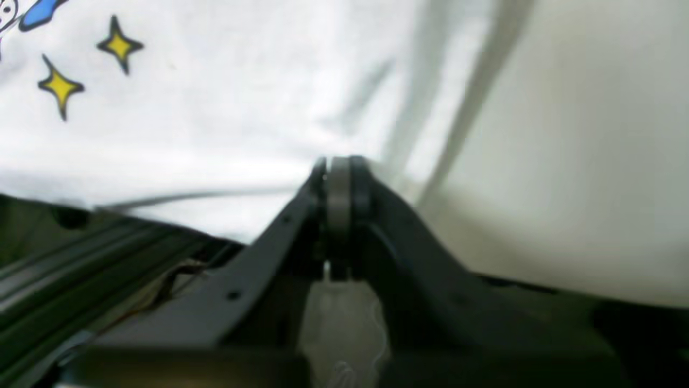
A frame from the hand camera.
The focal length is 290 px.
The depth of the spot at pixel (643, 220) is 0.13 m.
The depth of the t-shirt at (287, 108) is 0.15 m.
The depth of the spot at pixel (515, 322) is 0.05 m.
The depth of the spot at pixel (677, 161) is 0.12 m.
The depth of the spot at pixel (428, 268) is 0.07 m.
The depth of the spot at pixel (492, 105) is 0.14 m.
